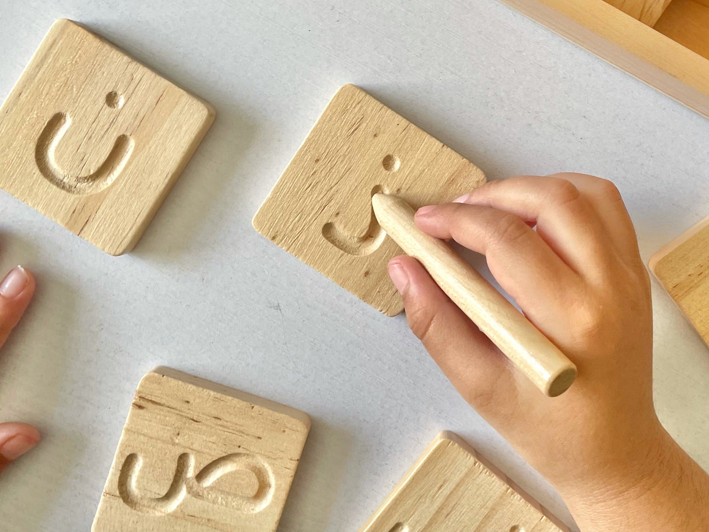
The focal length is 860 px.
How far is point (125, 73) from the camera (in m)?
0.34
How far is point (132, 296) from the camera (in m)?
0.36
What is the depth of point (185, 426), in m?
0.35
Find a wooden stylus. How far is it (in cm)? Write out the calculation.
Position in the image: (478, 299)
Edge pixels: (372, 196), (566, 388)
Size in the image = √((566 - 372)² + (388 - 196)²) = 273 px
True size ≈ 8.6 cm
Distance = focal length × true size / size in the image = 860 × 8.6 / 273 = 27.1 cm
